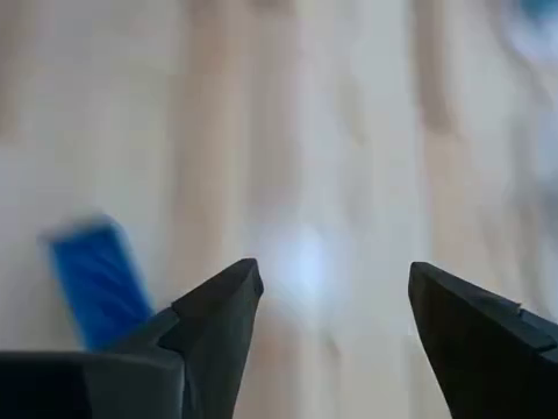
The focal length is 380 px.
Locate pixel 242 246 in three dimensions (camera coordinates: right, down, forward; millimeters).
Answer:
(-21, 22, 231)

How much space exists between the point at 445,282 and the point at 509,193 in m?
0.23

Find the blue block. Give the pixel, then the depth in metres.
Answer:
(98, 279), 0.196 metres

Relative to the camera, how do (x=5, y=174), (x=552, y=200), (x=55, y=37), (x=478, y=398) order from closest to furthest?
(x=478, y=398)
(x=5, y=174)
(x=55, y=37)
(x=552, y=200)

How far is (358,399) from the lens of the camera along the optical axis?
219 millimetres

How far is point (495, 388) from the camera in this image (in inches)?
2.58

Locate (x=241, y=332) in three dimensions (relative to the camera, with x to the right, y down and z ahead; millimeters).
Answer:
(-9, 29, 90)

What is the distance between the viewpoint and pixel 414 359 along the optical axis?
23.2 cm

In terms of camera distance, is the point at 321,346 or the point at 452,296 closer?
the point at 452,296

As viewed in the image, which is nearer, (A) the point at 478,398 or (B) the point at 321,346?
(A) the point at 478,398

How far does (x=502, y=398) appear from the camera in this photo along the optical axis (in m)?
0.06

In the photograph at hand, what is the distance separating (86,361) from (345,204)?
0.22 m

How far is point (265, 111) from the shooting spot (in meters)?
0.26

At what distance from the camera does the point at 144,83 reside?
0.25 m

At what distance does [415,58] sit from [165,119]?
0.642 ft

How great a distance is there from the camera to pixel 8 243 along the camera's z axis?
0.686ft

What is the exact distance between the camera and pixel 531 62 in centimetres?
31.8

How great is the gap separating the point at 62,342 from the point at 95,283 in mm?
38
